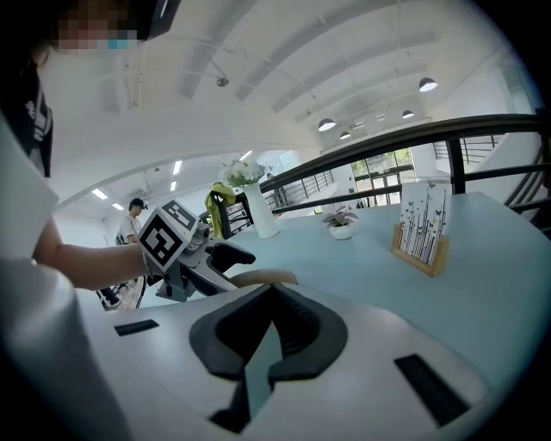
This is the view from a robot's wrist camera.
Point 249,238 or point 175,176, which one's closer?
Point 249,238
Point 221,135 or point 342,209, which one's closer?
Point 342,209
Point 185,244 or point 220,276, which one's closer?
Point 185,244
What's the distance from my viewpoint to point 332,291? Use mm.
194 millimetres
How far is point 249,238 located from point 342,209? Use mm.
461 millimetres
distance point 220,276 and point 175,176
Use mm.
5362 millimetres
